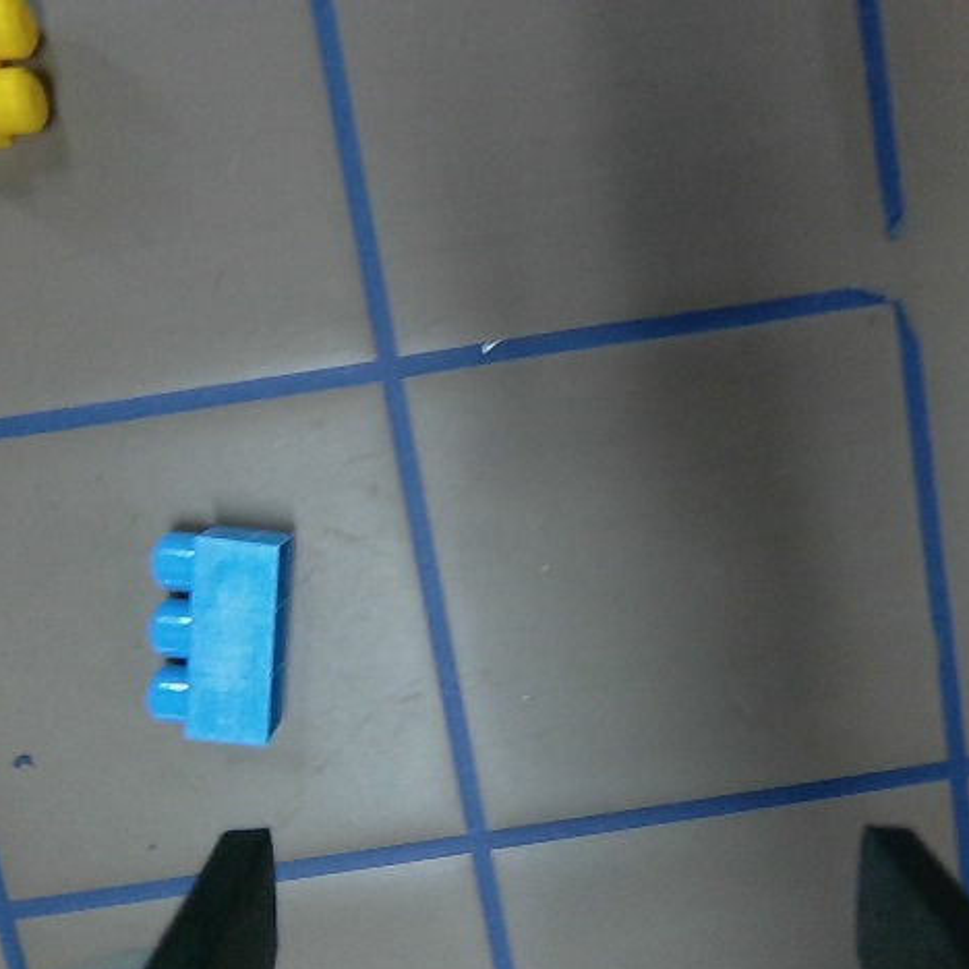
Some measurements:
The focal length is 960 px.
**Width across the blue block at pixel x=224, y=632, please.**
approximately 6.0 centimeters

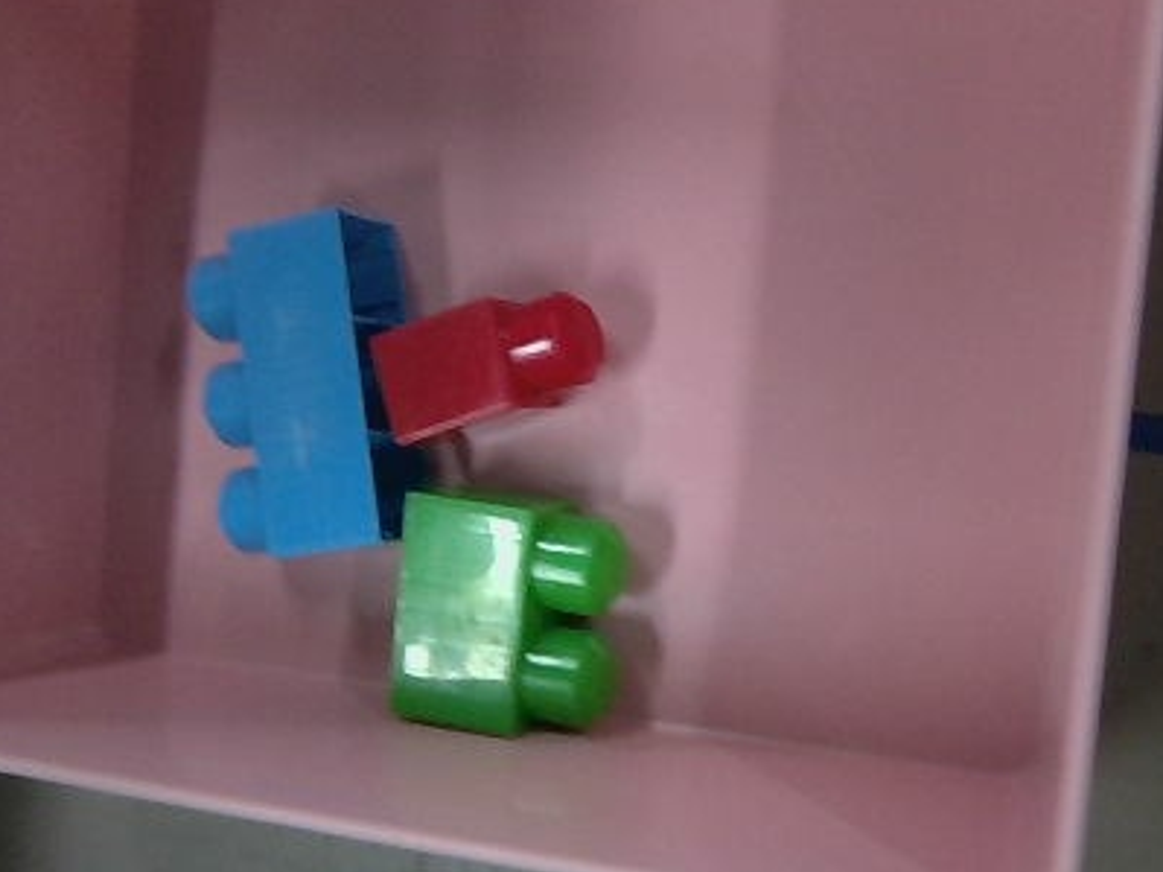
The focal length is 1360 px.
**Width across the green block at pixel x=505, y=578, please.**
approximately 5.4 centimeters

